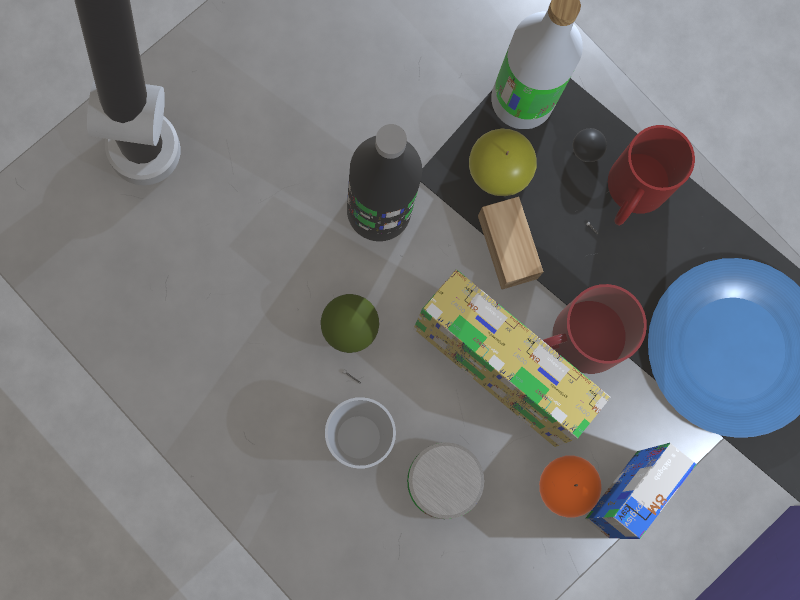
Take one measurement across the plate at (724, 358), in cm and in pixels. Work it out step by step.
Real size ≈ 20.5 cm
Endpoints: (724, 259), (724, 435)
Size in pixels = 435 - 259 = 176 px
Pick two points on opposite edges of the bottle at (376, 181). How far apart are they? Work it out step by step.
Real size ≈ 7.2 cm
Endpoints: (349, 179), (418, 185)
Size in pixels = √((418 - 349)² + (185 - 179)²) = 69 px
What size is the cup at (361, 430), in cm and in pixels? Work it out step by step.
Real size ≈ 7.8 cm
Endpoints: (335, 457), (385, 408)
Size in pixels = √((385 - 335)² + (457 - 408)²) = 70 px
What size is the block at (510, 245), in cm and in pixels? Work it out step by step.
Real size ≈ 9.5 cm
Endpoints: (497, 203), (522, 282)
Size in pixels = √((522 - 497)² + (282 - 203)²) = 83 px
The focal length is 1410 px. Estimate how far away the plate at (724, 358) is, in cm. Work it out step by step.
Distance = focal length × real size / size in pixels = 1410 × 20.5 / 176 = 164.2 cm
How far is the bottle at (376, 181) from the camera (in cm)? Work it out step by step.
Distance = focal length × real size / size in pixels = 1410 × 7.2 / 69 = 147.1 cm
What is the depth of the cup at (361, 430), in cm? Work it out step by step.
Distance = focal length × real size / size in pixels = 1410 × 7.8 / 70 = 157.1 cm
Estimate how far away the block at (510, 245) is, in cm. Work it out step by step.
Distance = focal length × real size / size in pixels = 1410 × 9.5 / 83 = 161.4 cm
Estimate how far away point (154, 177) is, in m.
1.616
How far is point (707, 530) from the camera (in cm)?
249.5
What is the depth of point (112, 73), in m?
1.371
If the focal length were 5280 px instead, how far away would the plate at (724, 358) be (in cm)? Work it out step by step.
Distance = focal length × real size / size in pixels = 5280 × 20.5 / 176 = 615.0 cm
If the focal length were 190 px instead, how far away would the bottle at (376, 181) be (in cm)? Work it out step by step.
Distance = focal length × real size / size in pixels = 190 × 7.2 / 69 = 19.8 cm
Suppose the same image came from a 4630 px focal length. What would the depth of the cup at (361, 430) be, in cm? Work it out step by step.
Distance = focal length × real size / size in pixels = 4630 × 7.8 / 70 = 515.9 cm
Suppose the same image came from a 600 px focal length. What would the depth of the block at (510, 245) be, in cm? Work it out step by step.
Distance = focal length × real size / size in pixels = 600 × 9.5 / 83 = 68.7 cm
